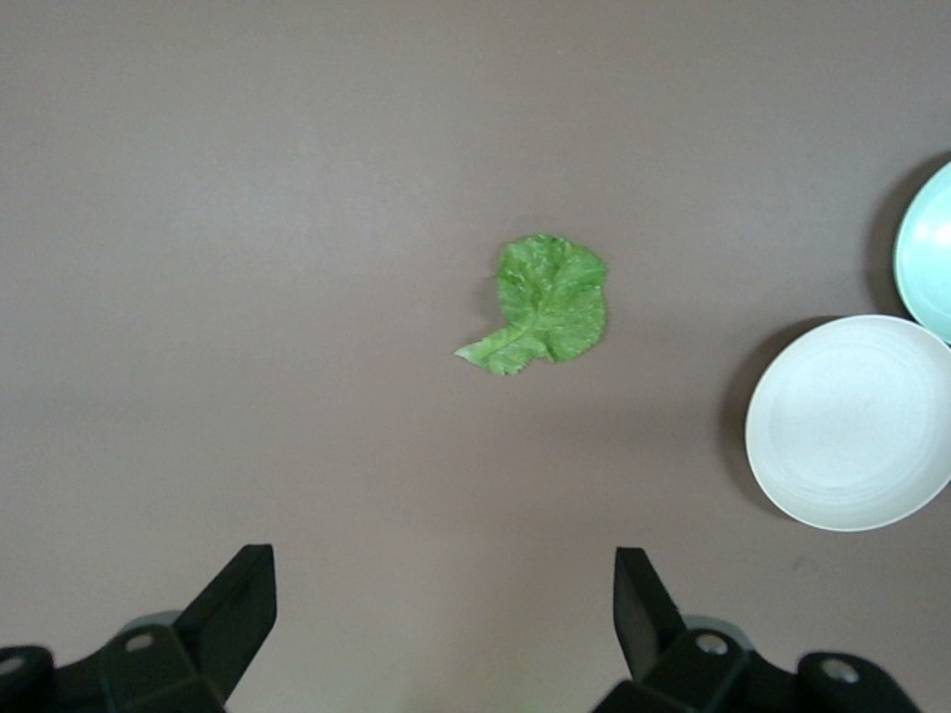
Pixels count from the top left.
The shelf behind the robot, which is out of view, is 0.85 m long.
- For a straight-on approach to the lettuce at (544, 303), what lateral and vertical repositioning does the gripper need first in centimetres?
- Right: 7.4 centimetres / up: 8.5 centimetres.
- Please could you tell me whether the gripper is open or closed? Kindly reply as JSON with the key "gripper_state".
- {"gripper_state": "open"}
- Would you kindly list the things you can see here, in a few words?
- Green leaf, white dish, teal dish, black gripper fingers
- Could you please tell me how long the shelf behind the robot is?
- The shelf behind the robot is 0.85 m long.
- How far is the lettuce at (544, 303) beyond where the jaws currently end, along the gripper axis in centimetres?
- 42.3 centimetres.
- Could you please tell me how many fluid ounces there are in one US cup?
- 8 fluid ounces
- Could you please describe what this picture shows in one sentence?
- A green leaf lies on a plain greyish-brown surface, with a white round dish and part of a pale teal one at the right and two black gripper fingers at the bottom.
